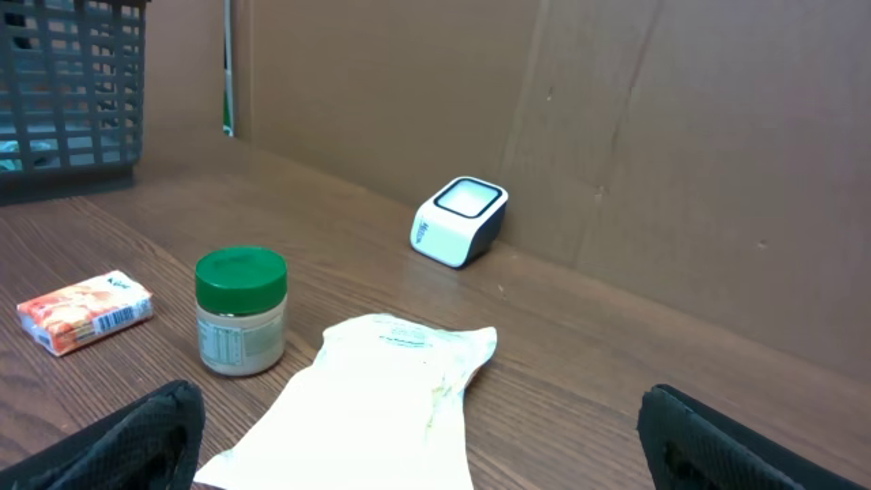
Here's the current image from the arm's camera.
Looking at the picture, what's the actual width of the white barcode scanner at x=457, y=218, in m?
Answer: 0.11 metres
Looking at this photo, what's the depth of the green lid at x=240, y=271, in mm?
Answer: 328 millimetres
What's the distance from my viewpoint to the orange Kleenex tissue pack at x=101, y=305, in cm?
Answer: 36 centimetres
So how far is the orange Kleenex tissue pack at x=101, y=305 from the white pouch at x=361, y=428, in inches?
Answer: 10 inches
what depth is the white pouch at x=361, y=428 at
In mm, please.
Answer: 290 millimetres
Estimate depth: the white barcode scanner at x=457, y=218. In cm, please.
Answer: 57 centimetres
